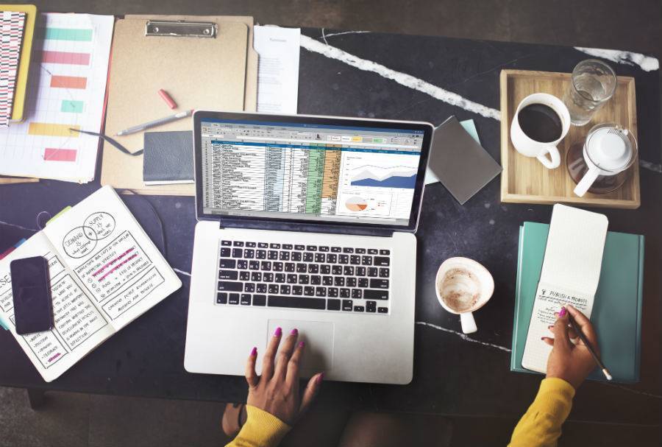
Operator: Determine whether the silver laptop is narrower than 30 inches. Answer yes or no.
Robot: yes
Operator: Can I get the width of the notepad with writing at 566,275? Use inches.
Robot: Roughly 3.7 inches.
Operator: Could you tell me the width of the wooden clipboard? Use inches.
Robot: It measures about 10.8 inches.
Operator: How long is the notepad with writing at 566,275, measured along its longest visible side? Use inches.
Robot: I make the notepad with writing at 566,275 about 10.6 inches.
Operator: Taking depth into account, what's the distance between the notepad with writing at 566,275 and the laptop keyboard at 304,277? Use inches.
Robot: Best guess: 16.6 inches.
Operator: How long would the laptop keyboard be if I held it up to a ruler? Use inches.
Robot: I make the laptop keyboard about 10.7 inches.
